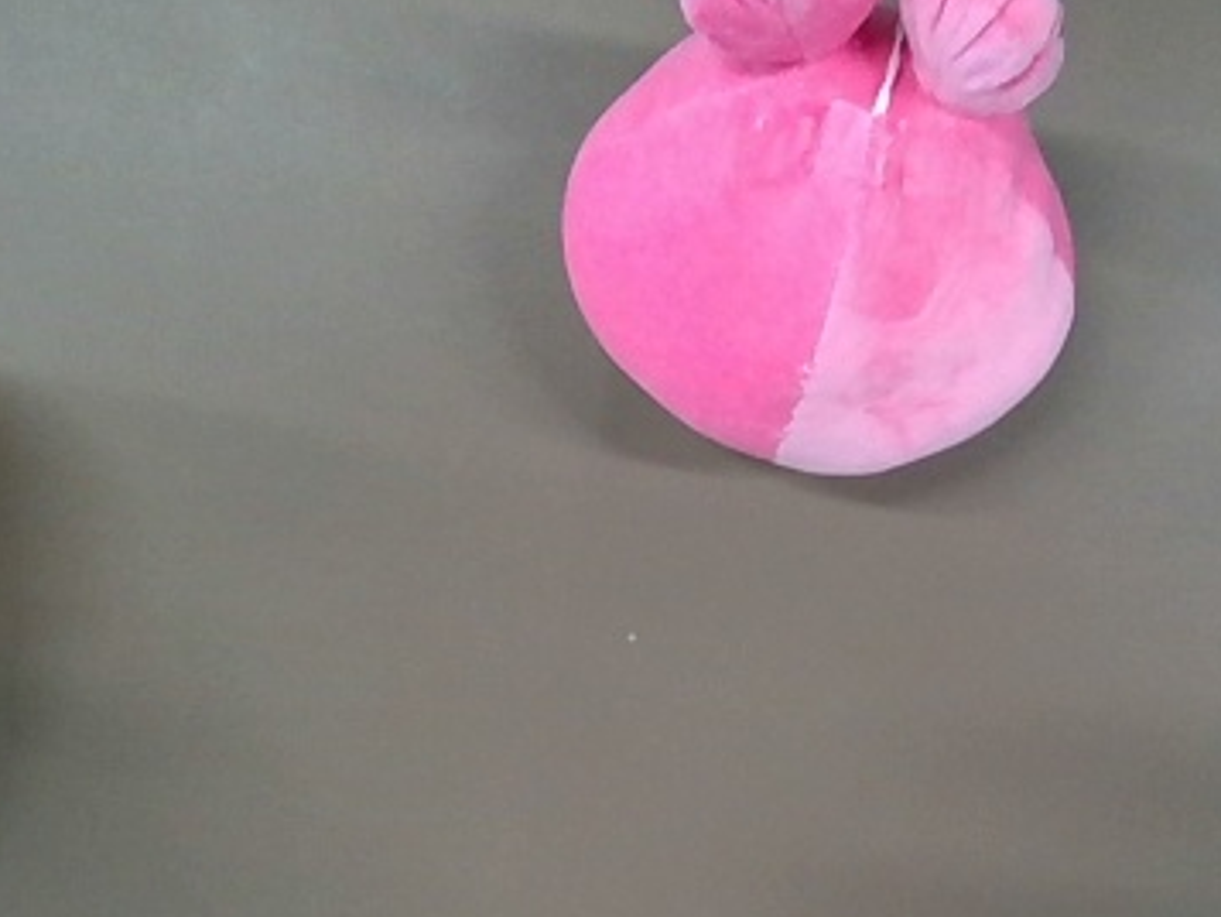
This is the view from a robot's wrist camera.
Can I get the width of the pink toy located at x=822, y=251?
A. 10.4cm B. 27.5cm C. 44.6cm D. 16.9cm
D

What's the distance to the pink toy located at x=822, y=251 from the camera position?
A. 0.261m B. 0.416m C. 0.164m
B

